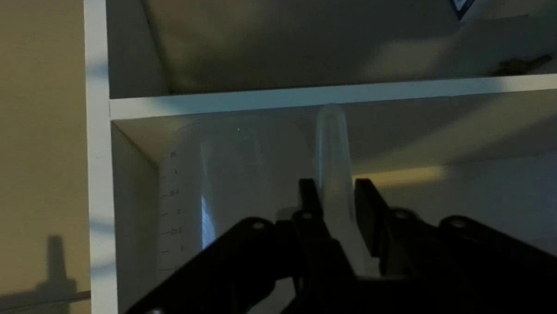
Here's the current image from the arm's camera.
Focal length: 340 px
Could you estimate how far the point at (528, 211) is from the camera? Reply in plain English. The distance between the lens and the point at (528, 211) is 68.1 cm.
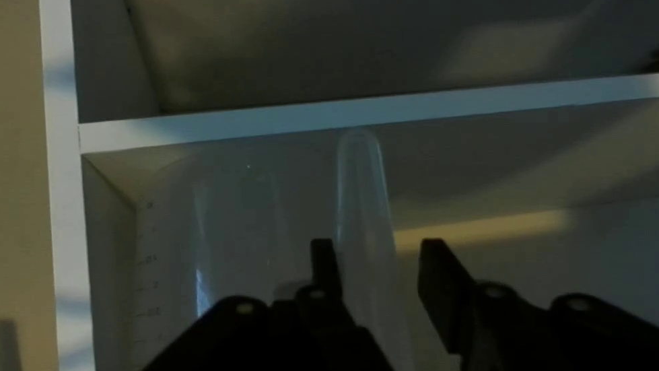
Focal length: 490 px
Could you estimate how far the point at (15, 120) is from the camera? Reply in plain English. The distance between the lens and the point at (15, 120) is 57.5 cm.
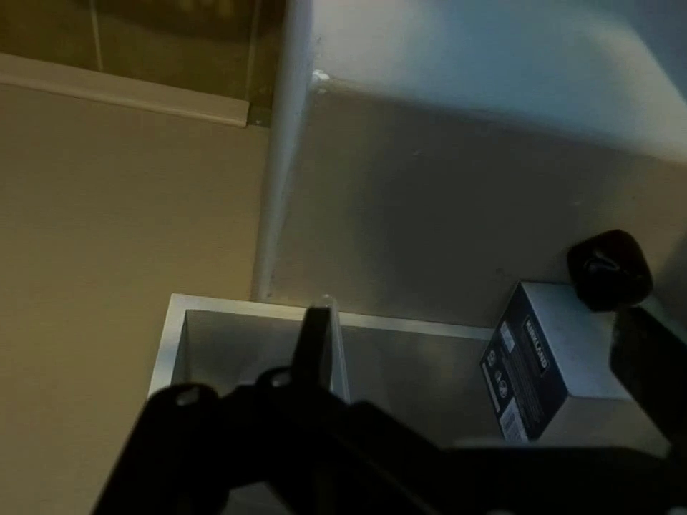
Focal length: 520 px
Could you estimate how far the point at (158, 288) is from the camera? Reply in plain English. The distance between the lens and the point at (158, 288) is 87.3 cm.
